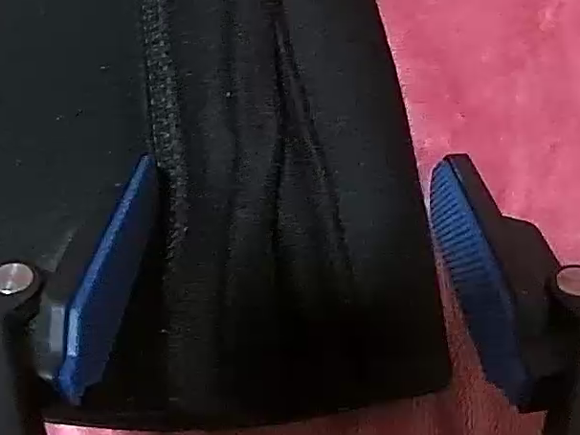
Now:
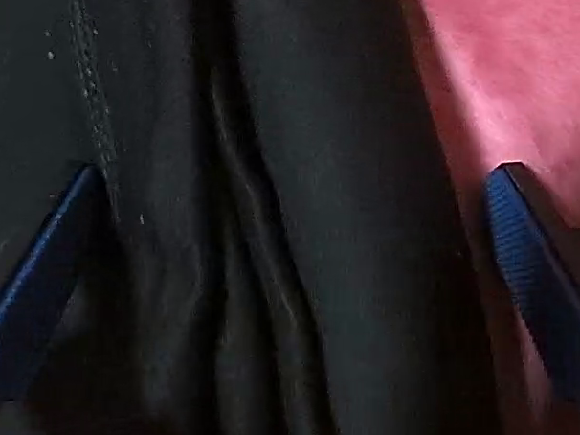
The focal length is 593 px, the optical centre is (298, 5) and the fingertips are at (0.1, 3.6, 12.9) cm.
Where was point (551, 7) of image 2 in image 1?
[464, 17]
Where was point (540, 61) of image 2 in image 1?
[453, 48]
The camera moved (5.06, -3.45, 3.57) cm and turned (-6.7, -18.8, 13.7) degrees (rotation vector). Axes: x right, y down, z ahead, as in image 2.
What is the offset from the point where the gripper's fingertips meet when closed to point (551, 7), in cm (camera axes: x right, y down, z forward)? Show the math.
Same point in image 1: (464, 17)
Lens distortion: large, but it has little effect on this depth
Without the rotation = (464, 17) rotated by (6.7, 18.8, -13.7) degrees = (694, -129)
Disparity in x = 694 - 551 = 143 px
Pixels from centre = 694 - 298 = 396 px
Depth = (focal length * move right - pixels from centre * move ahead) / disparity = (593 * 5.06 - 396 * 3.57) / 143 = (3000.58 - 1413.72) / 143 = 1586.86 / 143 = 11.1 cm
Right of the camera ~ 5.1 cm
Down from the camera ~ 0.0 cm
From the fingertips = (right, down, depth) - fingertips = (5.1, 0.0, 11.1) - (0.1, 3.6, 12.9) = (5.0, -3.6, -1.8) cm
Is that point where the fingertips would close? no
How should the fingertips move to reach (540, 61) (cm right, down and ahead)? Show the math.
Same point in image 1: (453, 48)
Lens distortion: large, but it has little effect on this depth
Without the rotation = (453, 48) rotated by (6.7, 18.8, -13.7) degrees = (687, -90)
Disparity in y = -90 - 61 = -151 px
Pixels from centre = -90 - 5 = -95 px
Depth = (focal length * move down - pixels from centre * move ahead) / disparity = (593 * (-3.45) - (-95) * 3.57) / (-151) = (-2045.85 - (-339.15)) / (-151) = -1706.7 / (-151) = 11.3 cm
Right of the camera ~ 4.9 cm
Down from the camera ~ 1.1 cm
From the fingertips = (right, down, depth) - fingertips = (4.9, 1.1, 11.3) - (0.1, 3.6, 12.9) = (4.8, -2.5, -1.6) cm
Is that point where the fingertips would close? no
